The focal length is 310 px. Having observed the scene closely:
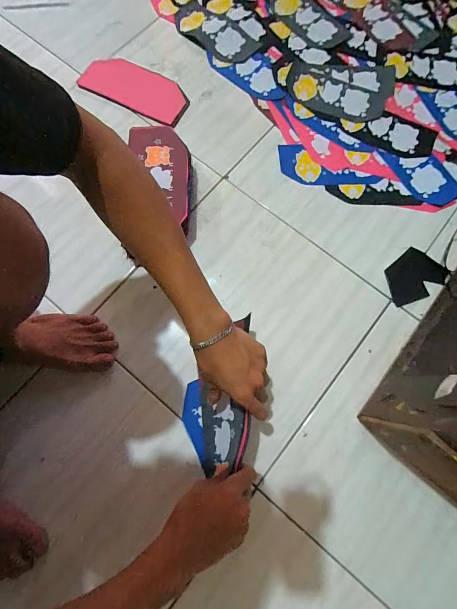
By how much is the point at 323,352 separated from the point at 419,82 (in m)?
0.66

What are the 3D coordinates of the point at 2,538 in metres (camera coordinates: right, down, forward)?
(-0.330, 0.342, 0.449)

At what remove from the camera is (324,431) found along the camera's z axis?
1.680 ft

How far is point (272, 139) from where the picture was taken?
0.65 meters

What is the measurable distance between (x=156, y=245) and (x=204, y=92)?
536mm

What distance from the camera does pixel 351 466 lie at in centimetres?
49.7

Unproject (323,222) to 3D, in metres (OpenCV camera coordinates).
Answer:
(0.187, -0.163, 0.608)

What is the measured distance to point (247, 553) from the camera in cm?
44.8

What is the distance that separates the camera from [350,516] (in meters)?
0.48

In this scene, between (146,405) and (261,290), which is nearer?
(146,405)

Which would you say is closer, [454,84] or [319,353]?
[319,353]

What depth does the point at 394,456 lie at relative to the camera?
1.636ft

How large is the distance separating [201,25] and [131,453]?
926mm

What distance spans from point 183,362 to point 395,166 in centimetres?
58.2

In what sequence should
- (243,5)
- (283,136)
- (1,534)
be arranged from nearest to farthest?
1. (1,534)
2. (283,136)
3. (243,5)

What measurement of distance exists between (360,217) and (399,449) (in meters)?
0.42

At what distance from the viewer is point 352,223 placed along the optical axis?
23.93 inches

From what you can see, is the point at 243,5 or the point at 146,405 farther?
the point at 243,5

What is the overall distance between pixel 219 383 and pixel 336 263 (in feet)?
1.16

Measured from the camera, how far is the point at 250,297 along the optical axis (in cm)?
56.7

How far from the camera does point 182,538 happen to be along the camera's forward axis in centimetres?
31.6

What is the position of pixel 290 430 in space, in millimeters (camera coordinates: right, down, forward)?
(102, 208, 509)

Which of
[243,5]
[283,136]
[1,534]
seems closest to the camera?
[1,534]
